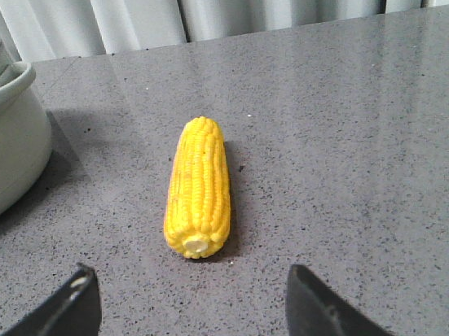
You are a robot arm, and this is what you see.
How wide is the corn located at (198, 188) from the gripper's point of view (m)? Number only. 0.049
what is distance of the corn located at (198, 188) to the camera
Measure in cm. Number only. 30.3
